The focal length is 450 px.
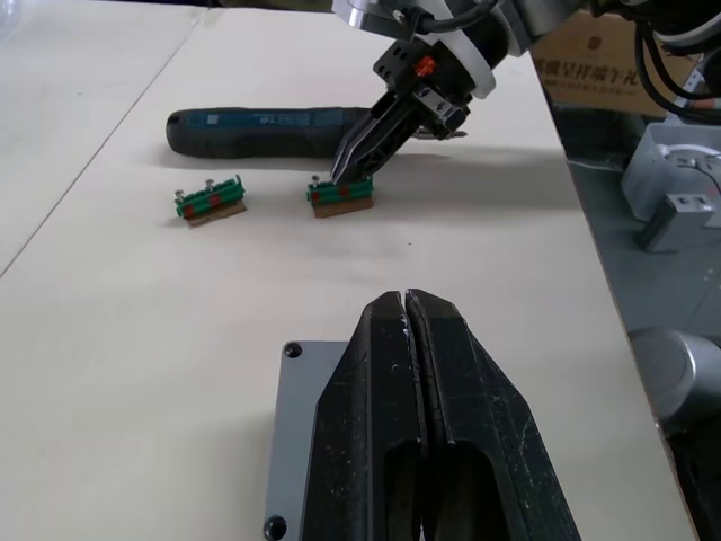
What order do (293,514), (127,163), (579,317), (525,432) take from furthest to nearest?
1. (127,163)
2. (579,317)
3. (293,514)
4. (525,432)

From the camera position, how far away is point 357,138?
0.307 metres

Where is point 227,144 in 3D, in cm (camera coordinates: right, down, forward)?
(-10.4, -9.6, 34.2)

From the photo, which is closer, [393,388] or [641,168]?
[393,388]

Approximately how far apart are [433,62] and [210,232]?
0.186 m

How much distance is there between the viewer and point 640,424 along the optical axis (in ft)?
0.741

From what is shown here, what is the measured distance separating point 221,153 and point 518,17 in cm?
23.1

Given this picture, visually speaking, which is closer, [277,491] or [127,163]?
[277,491]

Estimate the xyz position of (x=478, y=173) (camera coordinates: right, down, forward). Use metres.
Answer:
(0.092, -0.076, 0.350)

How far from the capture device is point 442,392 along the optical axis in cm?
6.3

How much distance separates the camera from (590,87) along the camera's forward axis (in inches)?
45.99

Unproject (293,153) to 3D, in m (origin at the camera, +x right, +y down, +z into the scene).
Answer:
(-0.054, -0.090, 0.349)

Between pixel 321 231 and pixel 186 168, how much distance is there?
0.133 meters

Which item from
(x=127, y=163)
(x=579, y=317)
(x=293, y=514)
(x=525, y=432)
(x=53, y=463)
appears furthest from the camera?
(x=127, y=163)

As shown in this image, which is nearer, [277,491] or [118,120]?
[277,491]

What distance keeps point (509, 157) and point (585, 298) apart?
0.142 meters

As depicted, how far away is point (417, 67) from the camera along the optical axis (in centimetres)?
27.9

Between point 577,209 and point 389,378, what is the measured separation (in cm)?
31.3

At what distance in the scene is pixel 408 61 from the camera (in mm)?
285

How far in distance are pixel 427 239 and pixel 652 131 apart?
1.163 metres

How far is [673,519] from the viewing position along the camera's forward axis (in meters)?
0.198

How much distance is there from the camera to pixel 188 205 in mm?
308

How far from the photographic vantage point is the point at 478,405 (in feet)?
0.204
